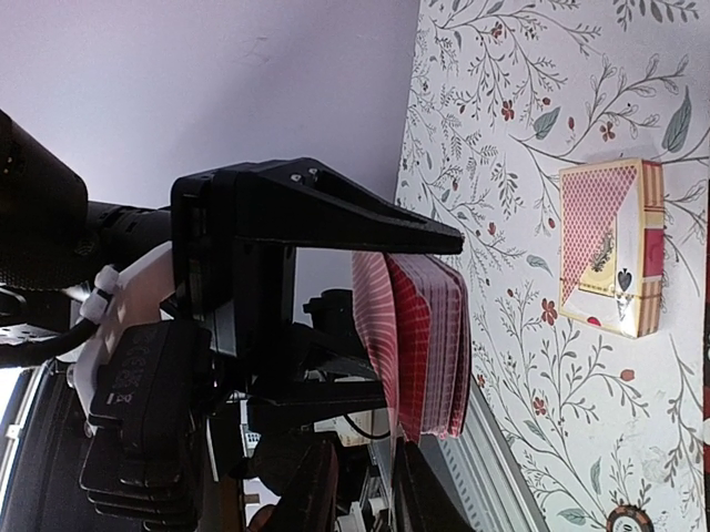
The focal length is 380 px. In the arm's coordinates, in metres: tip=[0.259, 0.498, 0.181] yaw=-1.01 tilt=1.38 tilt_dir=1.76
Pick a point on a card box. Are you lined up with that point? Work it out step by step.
Card box: at (611, 246)
Spot straight below the gripper: (700, 358)
Offset right in the image ≈ -0.051 m
Offset up in the image ≈ 0.053 m
Image right, in the arm's axes = (cos(yaw), sin(yaw)) = (cos(-1.01), sin(-1.01)) = (0.532, -0.847)
Image up, in the arm's axes = (-sin(yaw), cos(yaw)) = (0.847, 0.532)
Move = offset right × image right + offset up × image up = -0.051 × (0.532, -0.847) + 0.053 × (0.847, 0.532) = (0.018, 0.071) m
New position = tip + move = (0.259, 0.498) + (0.018, 0.071) = (0.277, 0.569) m
Length of the move = √(0.018² + 0.071²) = 0.073 m
Lined up (within 0.02 m)? 0.073 ≥ 0.02, so no
